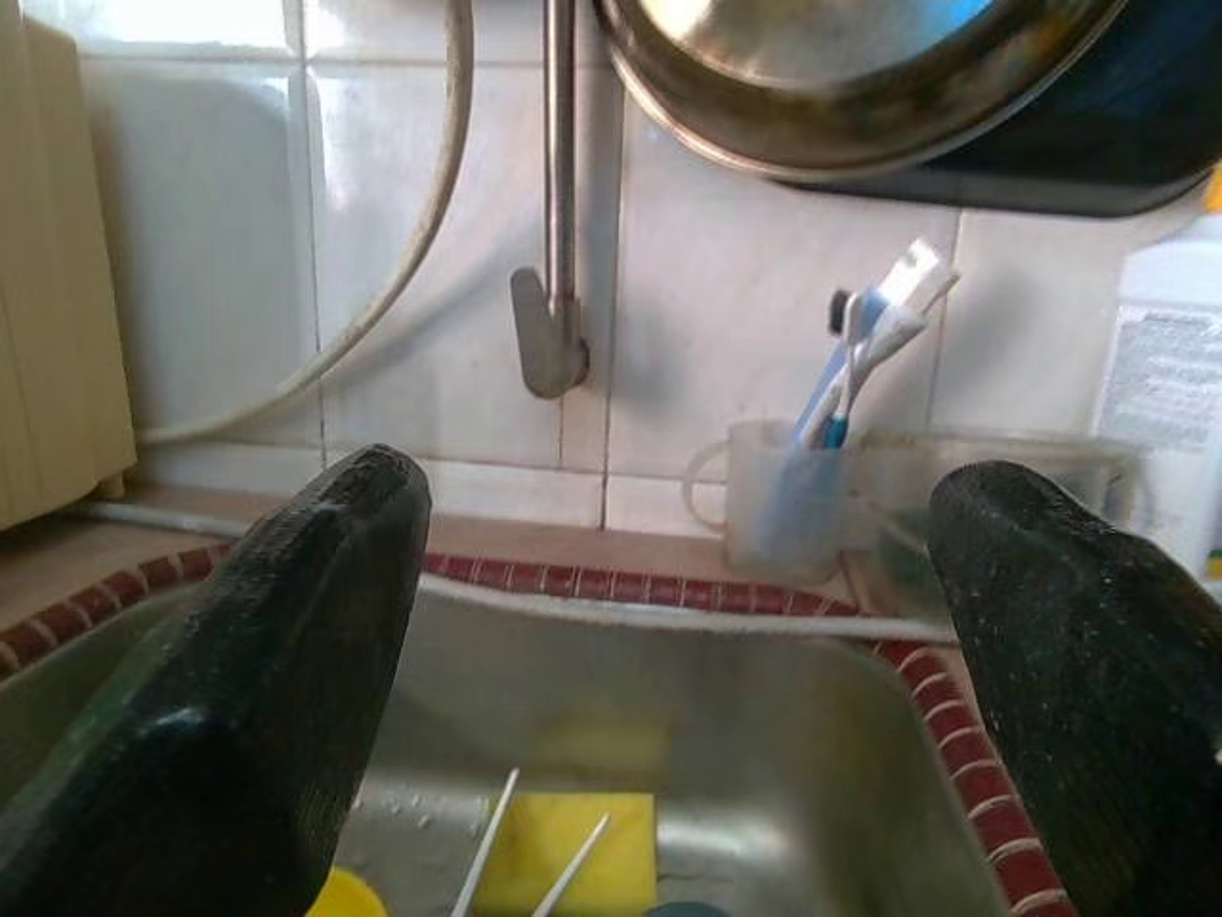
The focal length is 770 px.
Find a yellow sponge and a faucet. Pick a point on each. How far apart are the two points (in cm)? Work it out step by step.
Yellow sponge: at (545, 826), depth: about 41.4 cm
Faucet: at (554, 352), depth: about 40.1 cm
Gap across the image: about 25.5 cm
Depth gap = 41.4 - 40.1 = 1.3 cm
Straight-line distance = sqrt(gap across the image^2 + depth gap^2) = sqrt(25.5^2 + 1.3^2) = 25.5 cm
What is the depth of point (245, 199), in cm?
47.6
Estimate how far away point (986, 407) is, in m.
0.448
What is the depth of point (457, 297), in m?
0.473
